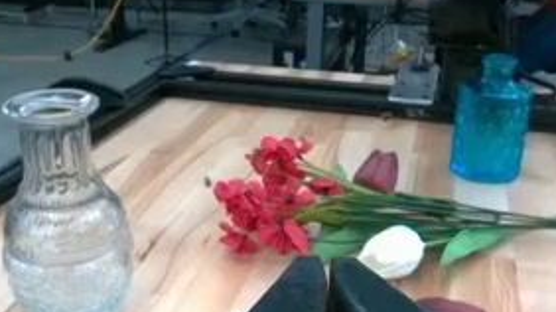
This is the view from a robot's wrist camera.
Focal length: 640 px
**distance from camera to the surface at (379, 129)? Report lengths in cm.**
Roughly 71.5 centimetres

**The surface at (541, 212) and the surface at (22, 14): which one is nearer to the camera?**
The surface at (541, 212)

**what depth is the surface at (77, 111) at
Report lengths in cm.**
Roughly 33.3 centimetres

**Roughly how far is the surface at (379, 129) from the surface at (77, 111) in the actual scene? Report lengths in cm.**
Roughly 44.0 centimetres

**Guess how far the surface at (464, 52) is from the lens. Report lengths in cm.**
Roughly 69.7 centimetres

**the depth at the surface at (103, 253)? Report lengths in cm.**
Roughly 35.4 centimetres

**Does the surface at (349, 267) sit beyond the 5 centimetres mark from the camera?**
Yes

